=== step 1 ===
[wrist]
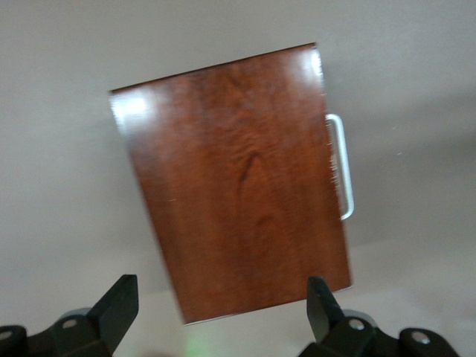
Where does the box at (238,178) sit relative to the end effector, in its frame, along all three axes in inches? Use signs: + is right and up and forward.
0.3, 1.8, 8.6
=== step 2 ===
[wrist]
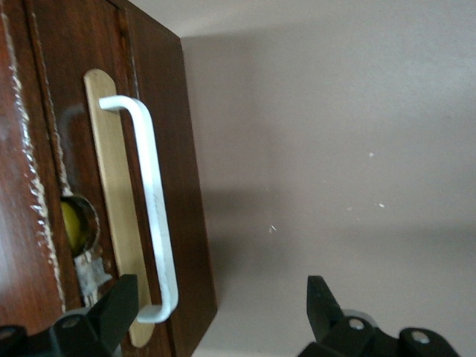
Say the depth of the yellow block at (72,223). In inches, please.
6.8
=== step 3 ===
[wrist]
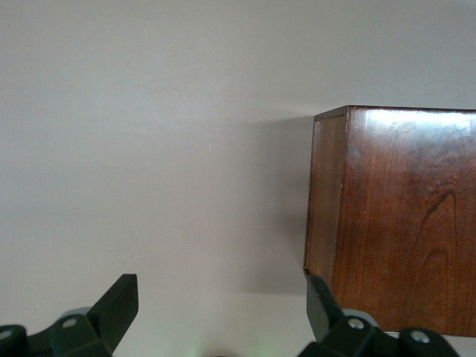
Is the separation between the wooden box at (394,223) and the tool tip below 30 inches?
Yes
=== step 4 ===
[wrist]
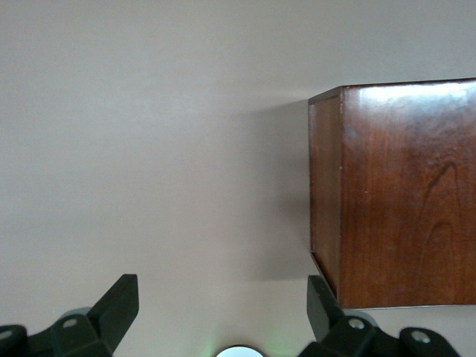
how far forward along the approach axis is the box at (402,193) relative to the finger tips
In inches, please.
10.2
